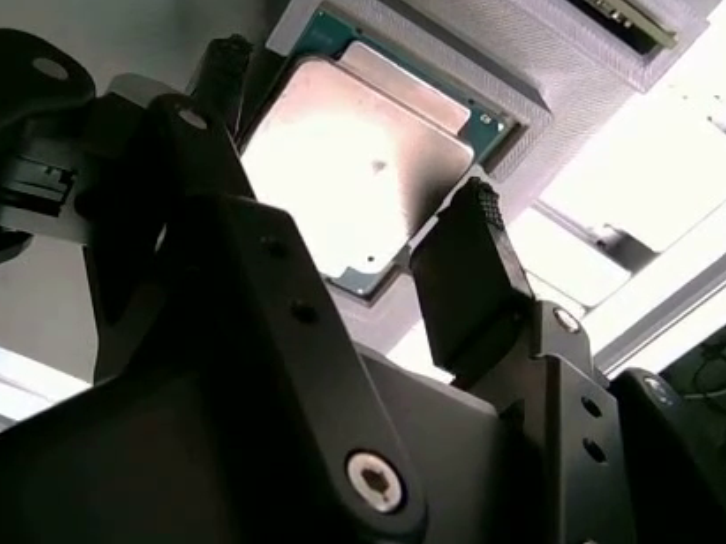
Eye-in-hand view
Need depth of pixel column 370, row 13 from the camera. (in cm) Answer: 13.1
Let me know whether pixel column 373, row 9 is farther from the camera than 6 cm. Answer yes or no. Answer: Yes
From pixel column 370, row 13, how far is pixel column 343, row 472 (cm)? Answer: 9.3
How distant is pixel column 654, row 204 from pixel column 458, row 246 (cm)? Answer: 6.6
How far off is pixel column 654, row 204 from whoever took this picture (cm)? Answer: 18.5
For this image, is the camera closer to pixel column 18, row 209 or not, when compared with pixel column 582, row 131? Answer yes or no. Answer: Yes
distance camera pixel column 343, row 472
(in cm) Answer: 6.7
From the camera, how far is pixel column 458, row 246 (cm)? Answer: 14.8
